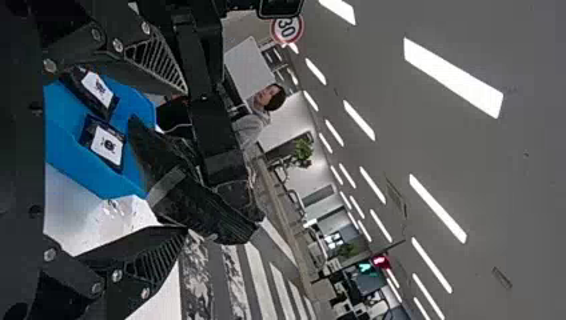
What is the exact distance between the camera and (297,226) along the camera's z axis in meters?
7.919

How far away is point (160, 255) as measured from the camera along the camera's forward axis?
183 millimetres

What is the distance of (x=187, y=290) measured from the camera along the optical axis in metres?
2.050

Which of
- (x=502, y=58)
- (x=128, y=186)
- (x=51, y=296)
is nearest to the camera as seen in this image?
(x=51, y=296)

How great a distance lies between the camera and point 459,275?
4940mm

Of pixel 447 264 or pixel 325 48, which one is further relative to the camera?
pixel 325 48

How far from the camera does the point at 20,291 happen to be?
0.099 metres

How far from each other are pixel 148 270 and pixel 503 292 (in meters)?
4.922

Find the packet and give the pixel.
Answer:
(194,200)

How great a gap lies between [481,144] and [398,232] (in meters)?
4.739

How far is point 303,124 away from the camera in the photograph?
8.817m

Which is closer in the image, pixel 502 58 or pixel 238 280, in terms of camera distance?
pixel 502 58

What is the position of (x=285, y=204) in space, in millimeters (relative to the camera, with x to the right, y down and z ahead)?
(-71, 1295, 8162)

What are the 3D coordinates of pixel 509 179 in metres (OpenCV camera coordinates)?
(2.066, 0.193, 2.677)

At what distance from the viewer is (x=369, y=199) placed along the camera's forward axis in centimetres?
790.8

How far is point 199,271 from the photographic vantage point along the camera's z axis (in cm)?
234.6

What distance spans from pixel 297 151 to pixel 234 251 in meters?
5.303

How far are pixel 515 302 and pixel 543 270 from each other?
1090mm
